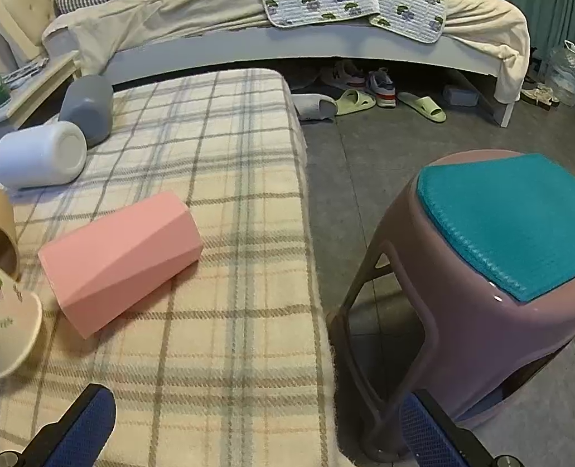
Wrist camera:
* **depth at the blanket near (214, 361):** 7.2 in
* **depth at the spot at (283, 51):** 45.0 in
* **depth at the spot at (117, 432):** 6.0 in
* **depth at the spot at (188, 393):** 6.7 in
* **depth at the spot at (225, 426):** 6.2 in
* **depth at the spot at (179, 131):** 14.0 in
